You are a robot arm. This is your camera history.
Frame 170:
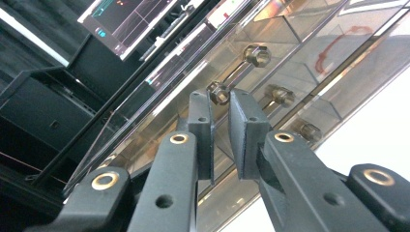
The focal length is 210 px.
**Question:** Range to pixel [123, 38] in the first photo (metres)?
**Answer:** 1.371 m

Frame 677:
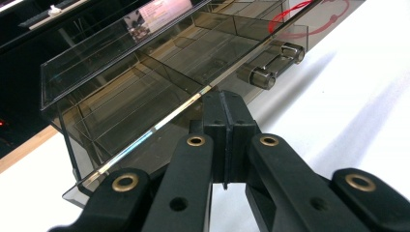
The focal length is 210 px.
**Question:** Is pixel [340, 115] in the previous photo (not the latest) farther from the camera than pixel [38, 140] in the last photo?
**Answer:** nope

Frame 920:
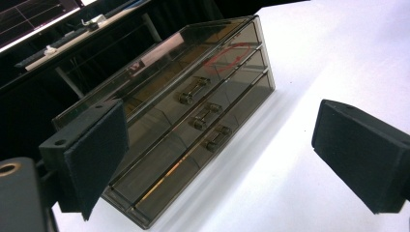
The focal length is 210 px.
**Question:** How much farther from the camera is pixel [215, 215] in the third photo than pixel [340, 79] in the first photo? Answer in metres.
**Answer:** 0.058 m

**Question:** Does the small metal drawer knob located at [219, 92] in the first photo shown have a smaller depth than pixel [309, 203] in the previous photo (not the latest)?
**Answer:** nope

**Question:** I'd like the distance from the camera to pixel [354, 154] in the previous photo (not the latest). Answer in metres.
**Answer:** 0.151 m

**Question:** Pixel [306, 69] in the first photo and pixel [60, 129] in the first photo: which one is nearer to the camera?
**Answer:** pixel [306, 69] in the first photo

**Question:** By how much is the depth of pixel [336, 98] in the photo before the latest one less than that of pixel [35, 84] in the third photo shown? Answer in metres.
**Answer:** 1.096 m

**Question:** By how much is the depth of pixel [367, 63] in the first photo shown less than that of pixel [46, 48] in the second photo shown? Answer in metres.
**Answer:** 1.141 m

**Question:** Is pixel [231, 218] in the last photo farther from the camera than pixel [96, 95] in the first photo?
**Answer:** nope

